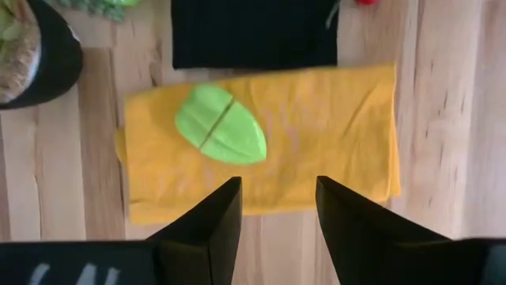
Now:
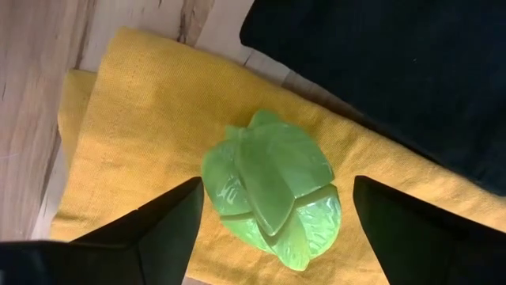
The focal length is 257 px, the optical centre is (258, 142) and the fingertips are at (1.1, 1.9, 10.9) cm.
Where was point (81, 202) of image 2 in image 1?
[139, 190]
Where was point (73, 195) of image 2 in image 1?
[134, 186]
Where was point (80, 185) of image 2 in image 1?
[136, 179]
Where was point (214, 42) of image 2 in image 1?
[170, 80]
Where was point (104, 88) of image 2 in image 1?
[129, 123]
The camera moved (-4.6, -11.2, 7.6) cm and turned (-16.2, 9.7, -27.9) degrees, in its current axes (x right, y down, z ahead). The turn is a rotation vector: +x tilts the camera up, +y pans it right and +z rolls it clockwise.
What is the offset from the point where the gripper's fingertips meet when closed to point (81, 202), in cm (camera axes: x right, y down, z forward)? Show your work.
Same point in image 1: (139, 190)
Lens distortion: small
Without the rotation = (139, 190) rotated by (16.2, -9.7, 27.9) degrees = (88, 40)
Shift in y = 40 - 202 = -162 px
Pixels from centre = 40 - 142 = -102 px
Depth = (focal length · move down - pixels from centre · move ahead) / shift = (257 · (-11.2) - (-102) · 7.6) / (-162) = (-2878.4 - (-775.2)) / (-162) = -2103.2 / (-162) = 13.0 cm
Right of the camera ≈ -9.1 cm
Down from the camera ≈ 3.1 cm
Offset = (right, down, depth) - fingertips = (-9.1, 3.1, 13.0) - (1.1, 1.9, 10.9) = (-10.2, 1.2, 2.1) cm
Would the fingertips close on that exact spot? no
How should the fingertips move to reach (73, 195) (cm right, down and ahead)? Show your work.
Same point in image 1: (134, 186)
Lens distortion: small
Without the rotation = (134, 186) rotated by (16.2, -9.7, 27.9) degrees = (83, 33)
Shift in y = 33 - 195 = -162 px
Pixels from centre = 33 - 142 = -109 px
Depth = (focal length · move down - pixels from centre · move ahead) / shift = (257 · (-11.2) - (-109) · 7.6) / (-162) = (-2878.4 - (-828.4)) / (-162) = -2050 / (-162) = 12.7 cm
Right of the camera ≈ -9.3 cm
Down from the camera ≈ 2.6 cm
Offset = (right, down, depth) - fingertips = (-9.3, 2.6, 12.7) - (1.1, 1.9, 10.9) = (-10.4, 0.7, 1.8) cm
Would the fingertips close on that exact spot? no
